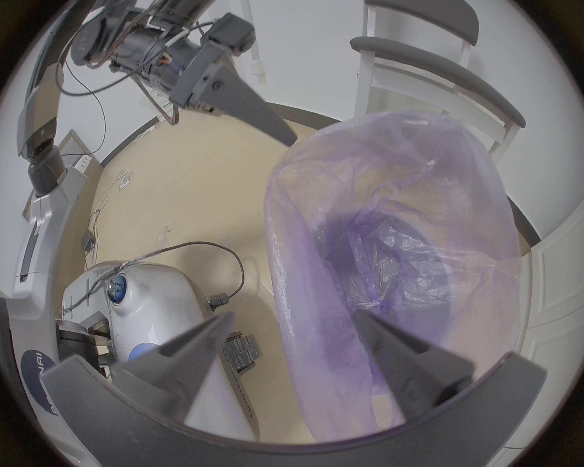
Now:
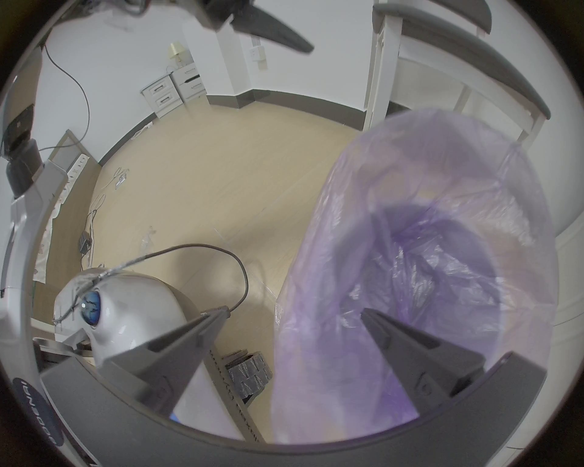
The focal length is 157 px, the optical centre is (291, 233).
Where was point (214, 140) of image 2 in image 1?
[215, 148]
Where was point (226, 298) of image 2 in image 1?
[225, 289]
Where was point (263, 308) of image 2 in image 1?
[257, 299]
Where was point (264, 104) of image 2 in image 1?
hidden
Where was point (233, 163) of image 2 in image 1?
[233, 171]
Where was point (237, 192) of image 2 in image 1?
[236, 198]
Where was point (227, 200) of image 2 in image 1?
[227, 205]
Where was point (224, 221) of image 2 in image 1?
[224, 224]
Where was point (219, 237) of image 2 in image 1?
[220, 238]
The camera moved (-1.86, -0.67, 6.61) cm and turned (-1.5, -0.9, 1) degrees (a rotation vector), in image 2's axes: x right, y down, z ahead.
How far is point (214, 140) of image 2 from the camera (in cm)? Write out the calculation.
Match in image 1: (215, 148)
Lens distortion: too large to triangulate
Estimated depth ≈ 68.9 cm
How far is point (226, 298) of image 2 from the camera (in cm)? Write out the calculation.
Match in image 1: (225, 289)
Lens distortion: too large to triangulate
Estimated depth ≈ 34.6 cm
